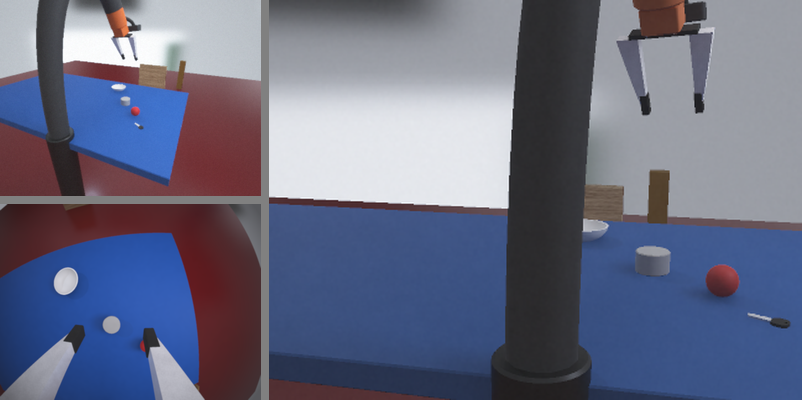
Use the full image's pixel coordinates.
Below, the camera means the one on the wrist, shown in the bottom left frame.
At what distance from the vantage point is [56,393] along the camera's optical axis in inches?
10.97

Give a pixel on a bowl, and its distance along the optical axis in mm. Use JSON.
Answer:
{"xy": [66, 281], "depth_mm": 319}

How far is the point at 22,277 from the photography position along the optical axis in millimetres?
304

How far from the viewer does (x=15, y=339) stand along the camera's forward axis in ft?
0.91

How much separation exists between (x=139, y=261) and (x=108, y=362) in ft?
1.08

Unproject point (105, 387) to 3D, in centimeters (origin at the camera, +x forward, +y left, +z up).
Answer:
(30.5, 8.3, -28.7)

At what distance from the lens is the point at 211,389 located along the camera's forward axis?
1293 mm

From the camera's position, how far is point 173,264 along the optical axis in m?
0.36

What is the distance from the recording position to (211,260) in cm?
146.9

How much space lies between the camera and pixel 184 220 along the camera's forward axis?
4.907ft

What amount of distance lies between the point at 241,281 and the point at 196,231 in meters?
1.41

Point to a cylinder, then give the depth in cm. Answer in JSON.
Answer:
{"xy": [111, 324], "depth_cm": 29.7}

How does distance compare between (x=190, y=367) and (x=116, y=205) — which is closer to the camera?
(x=190, y=367)

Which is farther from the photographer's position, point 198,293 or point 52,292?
point 198,293

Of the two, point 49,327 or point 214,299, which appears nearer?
point 49,327

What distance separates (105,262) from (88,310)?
0.518ft

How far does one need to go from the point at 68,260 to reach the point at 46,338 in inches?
10.95

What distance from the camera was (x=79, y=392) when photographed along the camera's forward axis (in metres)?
0.29

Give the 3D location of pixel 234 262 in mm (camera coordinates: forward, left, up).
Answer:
(1561, -2142, 819)
